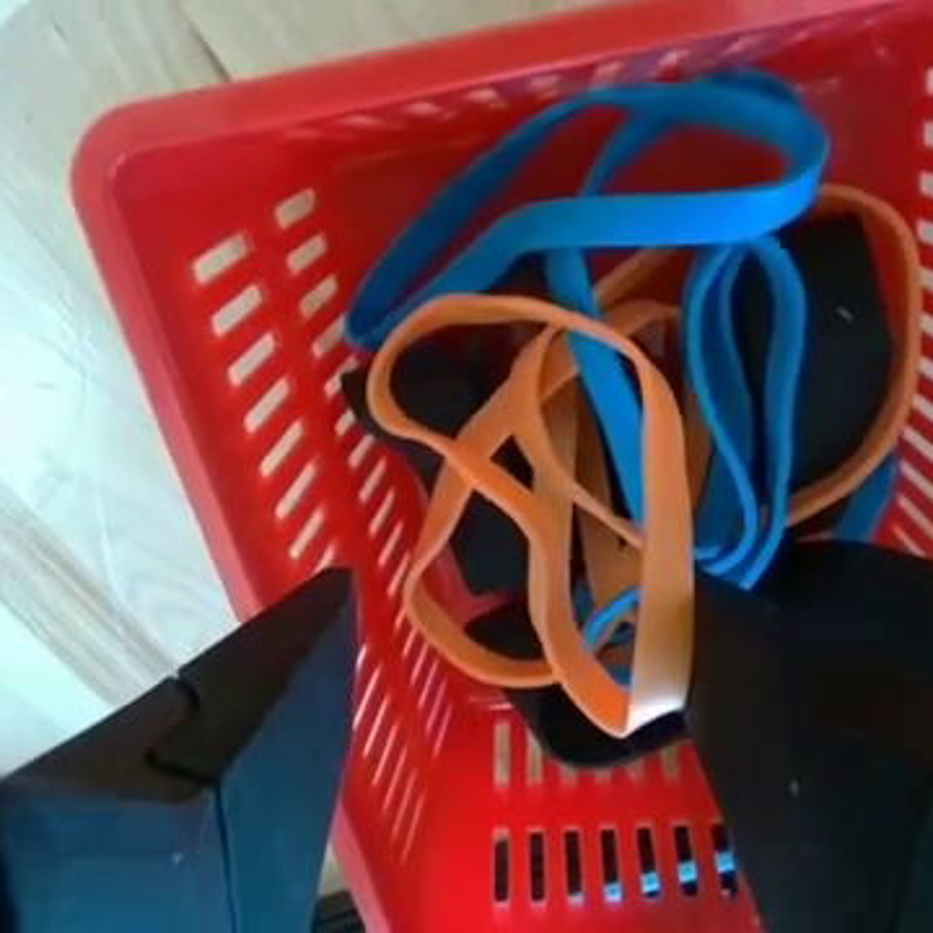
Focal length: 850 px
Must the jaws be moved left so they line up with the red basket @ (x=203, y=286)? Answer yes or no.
Yes.
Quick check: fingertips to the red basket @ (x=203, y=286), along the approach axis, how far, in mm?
8 mm more.
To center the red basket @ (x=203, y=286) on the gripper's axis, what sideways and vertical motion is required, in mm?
It's 40 mm left and 40 mm up.
